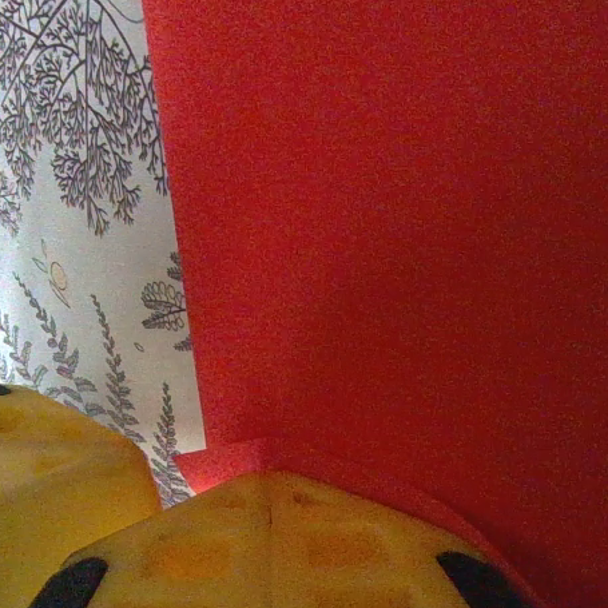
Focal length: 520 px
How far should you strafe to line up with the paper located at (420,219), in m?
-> 0.016 metres to the right
